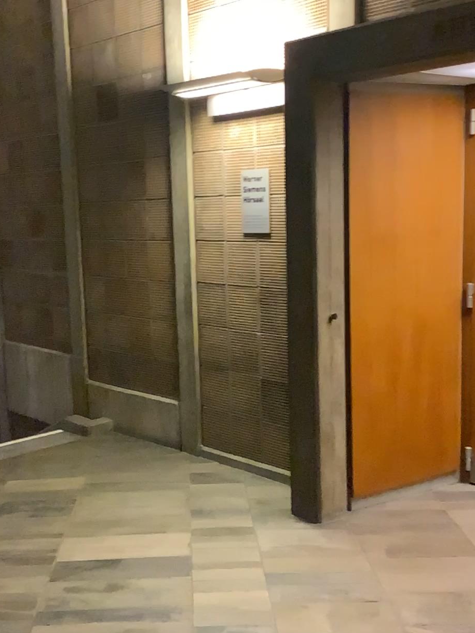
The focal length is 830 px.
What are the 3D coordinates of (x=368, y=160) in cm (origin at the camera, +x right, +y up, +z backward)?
(63, 76, -405)

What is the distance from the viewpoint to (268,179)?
440 centimetres

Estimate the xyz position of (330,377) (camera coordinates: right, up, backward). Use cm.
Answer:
(44, -30, -402)

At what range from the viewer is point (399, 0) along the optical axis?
12.0ft

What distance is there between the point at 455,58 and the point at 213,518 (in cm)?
234

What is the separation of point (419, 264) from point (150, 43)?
211cm

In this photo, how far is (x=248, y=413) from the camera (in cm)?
470

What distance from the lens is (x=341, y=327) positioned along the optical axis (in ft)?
13.2

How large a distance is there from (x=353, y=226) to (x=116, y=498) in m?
1.87

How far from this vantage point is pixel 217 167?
15.4 feet

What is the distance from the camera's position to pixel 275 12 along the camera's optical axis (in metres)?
4.20

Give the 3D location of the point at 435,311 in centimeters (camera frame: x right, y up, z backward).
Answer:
(103, 2, -442)

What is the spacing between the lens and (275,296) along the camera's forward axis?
14.6ft

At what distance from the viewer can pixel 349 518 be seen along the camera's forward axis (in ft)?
13.3

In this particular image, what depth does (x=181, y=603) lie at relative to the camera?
3.18 m
